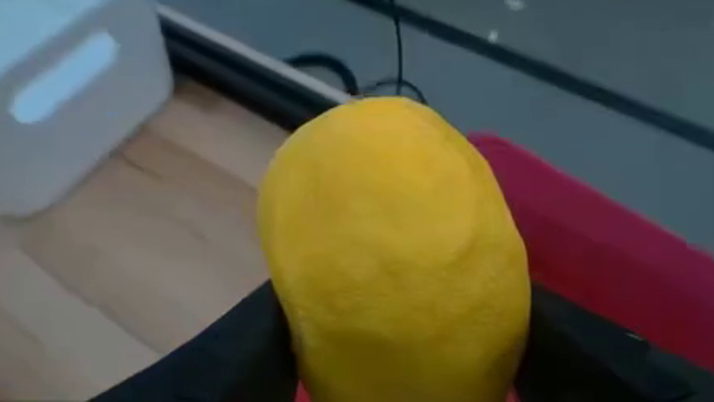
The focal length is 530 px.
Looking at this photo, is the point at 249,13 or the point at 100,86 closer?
the point at 100,86

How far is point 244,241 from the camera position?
257mm

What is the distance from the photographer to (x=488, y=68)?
151.2 cm

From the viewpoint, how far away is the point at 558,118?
141.2 cm

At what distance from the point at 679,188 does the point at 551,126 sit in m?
0.339

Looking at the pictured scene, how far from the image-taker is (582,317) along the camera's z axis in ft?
0.276

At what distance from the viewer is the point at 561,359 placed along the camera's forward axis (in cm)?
8.0

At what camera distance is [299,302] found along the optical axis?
81 millimetres

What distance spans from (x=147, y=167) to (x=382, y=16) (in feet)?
4.671

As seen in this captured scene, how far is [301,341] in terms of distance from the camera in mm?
84

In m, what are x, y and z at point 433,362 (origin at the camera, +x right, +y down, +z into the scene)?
(0.012, 0.024, 0.079)

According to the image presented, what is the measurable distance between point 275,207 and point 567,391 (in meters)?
0.054

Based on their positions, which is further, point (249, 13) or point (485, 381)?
point (249, 13)

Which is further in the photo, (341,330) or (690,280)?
(690,280)

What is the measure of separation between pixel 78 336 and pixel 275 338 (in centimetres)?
19.1

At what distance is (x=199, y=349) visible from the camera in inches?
2.83

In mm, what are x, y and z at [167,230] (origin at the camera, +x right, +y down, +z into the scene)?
(-95, 15, 262)

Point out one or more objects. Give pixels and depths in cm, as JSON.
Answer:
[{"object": "yellow lemon", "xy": [394, 278], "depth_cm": 7.7}]
